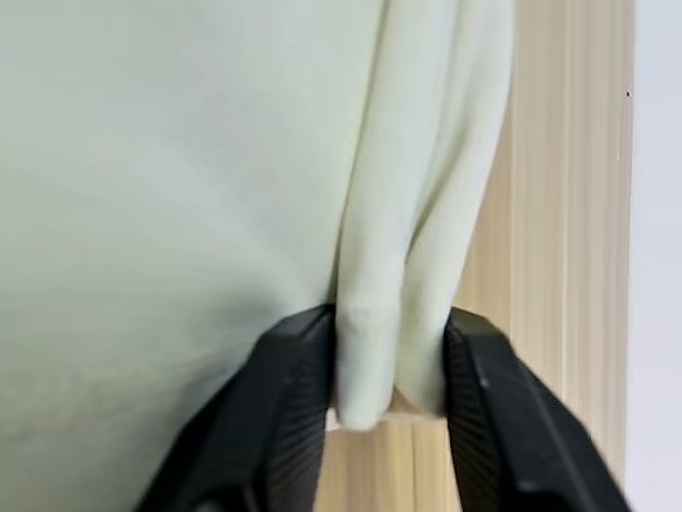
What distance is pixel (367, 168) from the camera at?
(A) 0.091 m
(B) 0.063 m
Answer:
A
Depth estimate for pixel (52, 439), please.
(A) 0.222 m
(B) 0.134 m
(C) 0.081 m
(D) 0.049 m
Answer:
C
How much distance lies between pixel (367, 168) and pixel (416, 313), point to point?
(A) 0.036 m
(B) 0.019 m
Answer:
A
